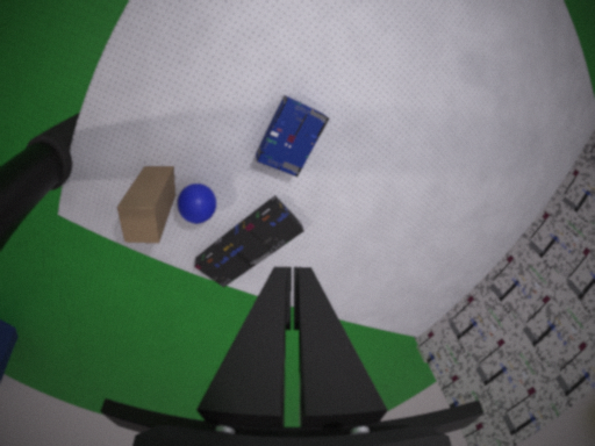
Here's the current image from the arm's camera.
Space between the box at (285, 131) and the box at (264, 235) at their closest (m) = 0.049
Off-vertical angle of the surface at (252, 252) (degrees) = 90
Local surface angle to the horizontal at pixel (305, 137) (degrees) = 0
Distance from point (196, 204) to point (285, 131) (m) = 0.147
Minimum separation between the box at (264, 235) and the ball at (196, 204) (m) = 0.050
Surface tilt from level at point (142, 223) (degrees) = 0
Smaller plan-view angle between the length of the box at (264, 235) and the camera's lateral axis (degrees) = 36
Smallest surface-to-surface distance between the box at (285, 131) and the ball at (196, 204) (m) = 0.075
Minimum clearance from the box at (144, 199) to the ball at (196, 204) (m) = 0.008
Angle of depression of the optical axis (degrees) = 54
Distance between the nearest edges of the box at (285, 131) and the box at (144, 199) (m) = 0.117
